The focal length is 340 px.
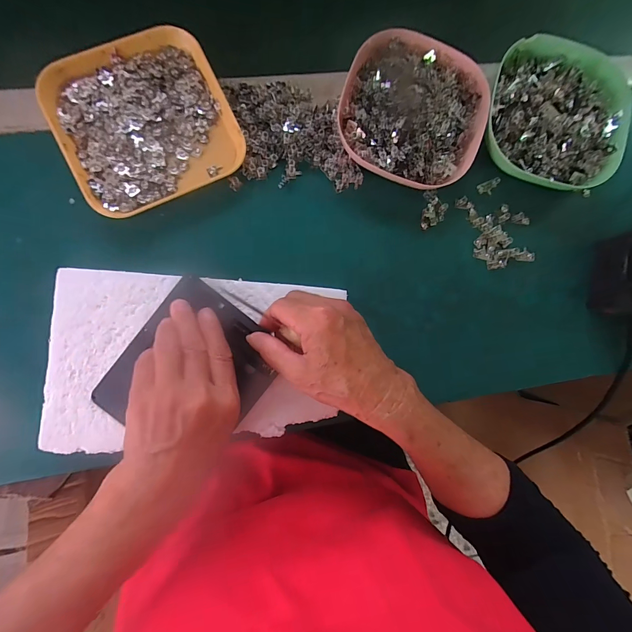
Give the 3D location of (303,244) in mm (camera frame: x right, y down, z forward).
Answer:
(-13, -70, 336)

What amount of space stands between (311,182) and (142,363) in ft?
0.721

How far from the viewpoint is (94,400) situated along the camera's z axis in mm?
283

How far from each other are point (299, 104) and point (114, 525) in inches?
14.33

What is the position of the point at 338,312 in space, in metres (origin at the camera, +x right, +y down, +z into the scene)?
(0.016, -0.002, 0.240)

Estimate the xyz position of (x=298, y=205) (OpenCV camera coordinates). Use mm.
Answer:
(-18, -107, 333)

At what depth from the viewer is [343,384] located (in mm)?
235

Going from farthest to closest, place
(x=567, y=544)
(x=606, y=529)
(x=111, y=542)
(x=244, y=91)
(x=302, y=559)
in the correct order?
1. (x=606, y=529)
2. (x=244, y=91)
3. (x=567, y=544)
4. (x=302, y=559)
5. (x=111, y=542)

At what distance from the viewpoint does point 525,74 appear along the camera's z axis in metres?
0.338

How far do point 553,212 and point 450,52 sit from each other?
18.5 cm

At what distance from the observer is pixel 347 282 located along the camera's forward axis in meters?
0.338

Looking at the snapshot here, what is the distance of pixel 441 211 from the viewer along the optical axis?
1.118 ft

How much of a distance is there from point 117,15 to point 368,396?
0.507m

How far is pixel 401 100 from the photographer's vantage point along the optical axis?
0.310m

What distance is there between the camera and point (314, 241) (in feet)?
1.106

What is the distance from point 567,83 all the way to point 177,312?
42.0 cm

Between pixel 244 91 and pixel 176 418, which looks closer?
pixel 176 418

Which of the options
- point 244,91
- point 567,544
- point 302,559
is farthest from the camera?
point 244,91

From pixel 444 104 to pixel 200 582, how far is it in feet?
1.400

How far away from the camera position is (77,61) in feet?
0.985

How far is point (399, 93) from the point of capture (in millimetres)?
312

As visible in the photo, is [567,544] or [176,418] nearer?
[176,418]

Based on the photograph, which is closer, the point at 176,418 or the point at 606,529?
the point at 176,418
